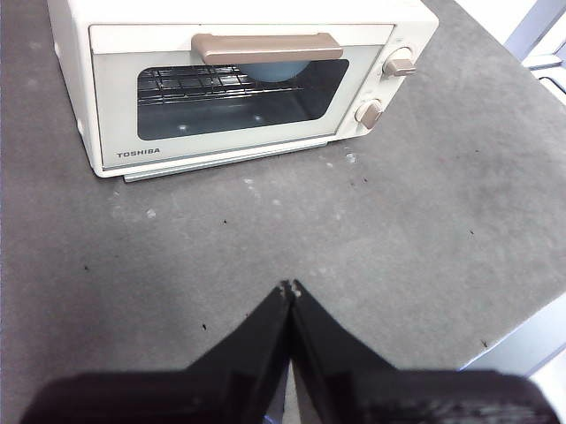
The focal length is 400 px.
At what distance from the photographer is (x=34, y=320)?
1.130ft

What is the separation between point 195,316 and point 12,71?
0.38 metres

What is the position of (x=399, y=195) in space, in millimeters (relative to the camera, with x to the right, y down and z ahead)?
(154, -24, 565)

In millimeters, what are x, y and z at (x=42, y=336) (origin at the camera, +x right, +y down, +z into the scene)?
(-207, 105, 339)

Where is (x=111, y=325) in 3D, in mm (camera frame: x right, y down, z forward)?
(-158, 101, 360)

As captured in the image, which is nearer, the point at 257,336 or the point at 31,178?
the point at 257,336

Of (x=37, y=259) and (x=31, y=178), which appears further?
(x=31, y=178)

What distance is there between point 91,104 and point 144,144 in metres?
0.07

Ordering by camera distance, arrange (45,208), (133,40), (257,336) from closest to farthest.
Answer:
(257,336) → (133,40) → (45,208)

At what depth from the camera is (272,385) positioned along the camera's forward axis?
94 mm

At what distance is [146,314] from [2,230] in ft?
0.52

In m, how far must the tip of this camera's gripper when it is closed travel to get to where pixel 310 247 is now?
0.35

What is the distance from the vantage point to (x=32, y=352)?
331 mm

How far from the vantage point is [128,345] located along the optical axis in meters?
0.35

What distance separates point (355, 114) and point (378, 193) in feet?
0.37

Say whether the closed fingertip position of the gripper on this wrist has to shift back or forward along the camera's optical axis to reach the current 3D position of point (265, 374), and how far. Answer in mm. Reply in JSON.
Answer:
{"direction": "back", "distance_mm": 41}

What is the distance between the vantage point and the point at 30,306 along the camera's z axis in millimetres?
350

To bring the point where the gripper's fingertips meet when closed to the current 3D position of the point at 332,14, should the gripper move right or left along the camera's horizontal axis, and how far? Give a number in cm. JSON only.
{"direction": "right", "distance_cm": 3.8}

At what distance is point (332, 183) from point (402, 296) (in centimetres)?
17.1

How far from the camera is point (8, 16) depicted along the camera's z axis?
539 millimetres

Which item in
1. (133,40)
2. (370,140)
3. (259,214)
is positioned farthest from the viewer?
(370,140)

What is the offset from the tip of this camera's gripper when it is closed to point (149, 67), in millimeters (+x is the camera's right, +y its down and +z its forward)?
(-114, -147, 204)

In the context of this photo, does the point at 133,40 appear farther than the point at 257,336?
Yes

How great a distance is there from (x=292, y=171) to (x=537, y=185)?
1.436 feet

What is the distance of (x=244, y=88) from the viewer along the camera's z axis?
0.55 m

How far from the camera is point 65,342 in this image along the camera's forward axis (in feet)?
1.12

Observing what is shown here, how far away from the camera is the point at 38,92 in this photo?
482 mm
